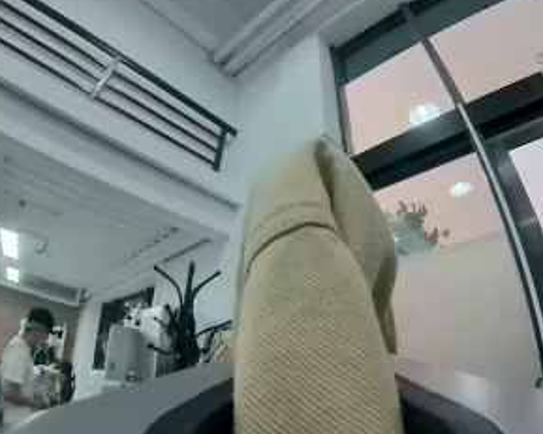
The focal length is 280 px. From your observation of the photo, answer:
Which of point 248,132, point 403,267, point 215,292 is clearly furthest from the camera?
point 248,132

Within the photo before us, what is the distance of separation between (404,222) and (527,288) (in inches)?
33.10

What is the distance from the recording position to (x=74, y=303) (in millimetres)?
5222

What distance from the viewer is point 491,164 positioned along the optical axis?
4.184 feet

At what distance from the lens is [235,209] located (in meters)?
2.571

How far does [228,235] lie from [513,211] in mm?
2085

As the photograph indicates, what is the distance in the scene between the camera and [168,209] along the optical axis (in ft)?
6.918

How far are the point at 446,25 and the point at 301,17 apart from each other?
62.75 inches

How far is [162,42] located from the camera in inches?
115.30

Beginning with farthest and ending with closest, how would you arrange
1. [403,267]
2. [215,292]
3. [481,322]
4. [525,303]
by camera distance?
[215,292], [403,267], [481,322], [525,303]

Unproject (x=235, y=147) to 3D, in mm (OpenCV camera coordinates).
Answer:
(-394, -752, 3033)

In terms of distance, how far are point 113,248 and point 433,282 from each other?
12.227ft

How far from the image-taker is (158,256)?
3.262 meters

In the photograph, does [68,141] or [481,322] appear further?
[68,141]

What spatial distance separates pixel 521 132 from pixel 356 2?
2.242 m

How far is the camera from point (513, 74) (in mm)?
1328

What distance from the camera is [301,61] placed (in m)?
2.762

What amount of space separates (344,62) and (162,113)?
200.6 cm

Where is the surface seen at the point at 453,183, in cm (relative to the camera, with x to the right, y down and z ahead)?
(112.7, -21.1, 153.7)

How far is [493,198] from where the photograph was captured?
1.315m

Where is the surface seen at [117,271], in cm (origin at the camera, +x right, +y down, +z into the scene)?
(-241.7, 84.8, 421.5)

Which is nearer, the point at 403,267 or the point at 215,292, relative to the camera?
the point at 403,267

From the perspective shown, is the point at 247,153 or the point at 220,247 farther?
the point at 247,153
